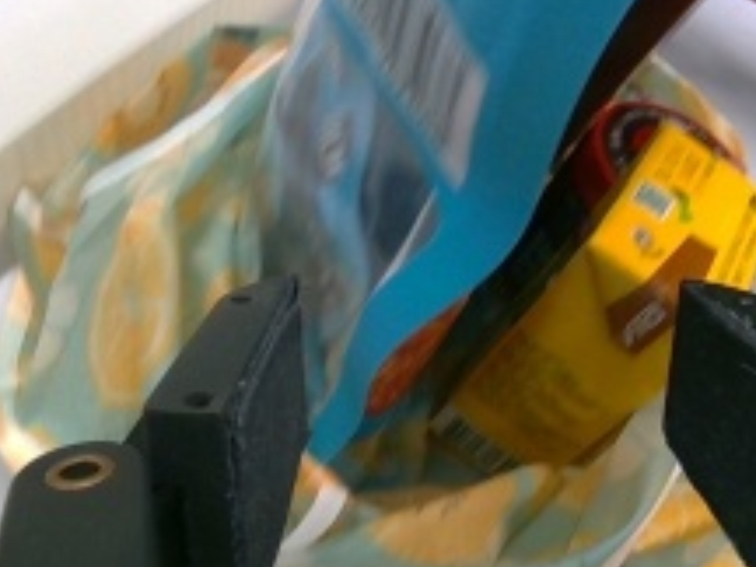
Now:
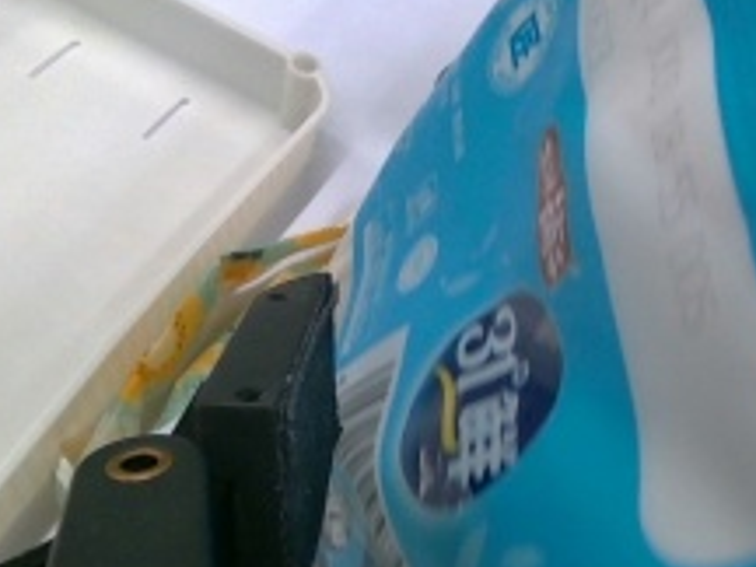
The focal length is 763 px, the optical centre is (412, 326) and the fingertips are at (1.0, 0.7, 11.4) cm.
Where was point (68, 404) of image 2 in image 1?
[29, 130]
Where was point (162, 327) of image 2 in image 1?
[144, 81]
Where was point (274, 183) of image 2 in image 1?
out of view
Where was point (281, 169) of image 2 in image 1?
out of view
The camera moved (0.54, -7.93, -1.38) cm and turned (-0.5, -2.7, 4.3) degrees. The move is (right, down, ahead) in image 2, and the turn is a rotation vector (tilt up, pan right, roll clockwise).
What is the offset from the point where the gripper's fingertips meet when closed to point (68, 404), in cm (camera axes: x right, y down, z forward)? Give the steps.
In image 1: (29, 130)
Lens distortion: small
Without the rotation = (29, 130) rotated by (0.5, 2.7, -4.3) degrees = (59, 155)
Shift in y = 155 - 404 = -249 px
Pixels from centre = 155 - 326 = -171 px
Depth = (focal length × move down - pixels from centre × move ahead) / shift = (763 × (-7.93) - (-171) × (-1.38)) / (-249) = (-6050.59 - 235.98) / (-249) = -6286.57 / (-249) = 25.2 cm
Right of the camera = (x - centre x) × depth / focal length = (68 - 412) × 25.2 / 763 = -11.4 cm
Down from the camera = (y - centre y) × depth / focal length = (404 - 326) × 25.2 / 763 = 2.6 cm
Offset = (right, down, depth) - fingertips = (-11.4, 2.6, 25.2) - (1.0, 0.7, 11.4) = (-12.4, 1.9, 13.8) cm
Is that point where the fingertips would close? no
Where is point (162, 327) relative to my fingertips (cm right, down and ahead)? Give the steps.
In image 1: (144, 81)
Lens distortion: small
Without the rotation = (144, 81) rotated by (0.5, 2.7, -4.3) degrees = (166, 97)
Shift in y = 97 - 327 = -230 px
Pixels from centre = 97 - 326 = -229 px
Depth = (focal length × move down - pixels from centre × move ahead) / shift = (763 × (-7.93) - (-229) × (-1.38)) / (-230) = (-6050.59 - 316.02) / (-230) = -6366.61 / (-230) = 27.7 cm
Right of the camera = (x - centre x) × depth / focal length = (162 - 412) × 27.7 / 763 = -9.1 cm
Down from the camera = (y - centre y) × depth / focal length = (327 - 326) × 27.7 / 763 = 0.0 cm
Offset = (right, down, depth) - fingertips = (-9.1, 0.0, 27.7) - (1.0, 0.7, 11.4) = (-10.1, -0.7, 16.3) cm
Is that point where the fingertips would close? no
